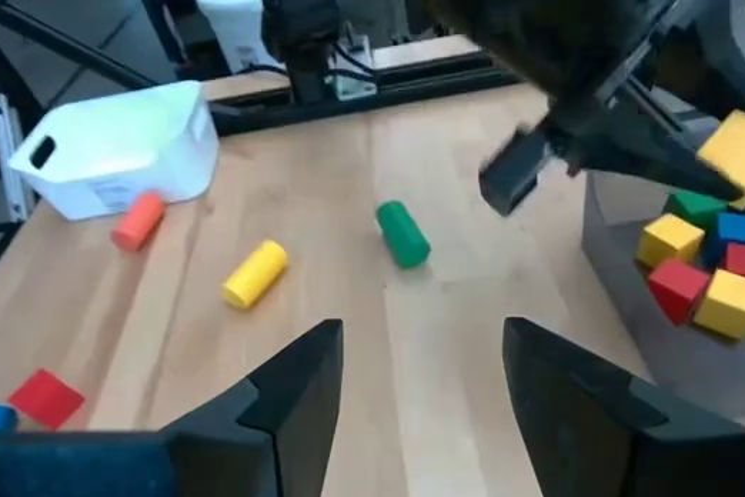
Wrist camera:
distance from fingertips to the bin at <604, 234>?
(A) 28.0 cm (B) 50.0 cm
A
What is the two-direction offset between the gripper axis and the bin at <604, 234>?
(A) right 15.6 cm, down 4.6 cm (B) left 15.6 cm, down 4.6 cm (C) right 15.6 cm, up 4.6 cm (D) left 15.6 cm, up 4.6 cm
A
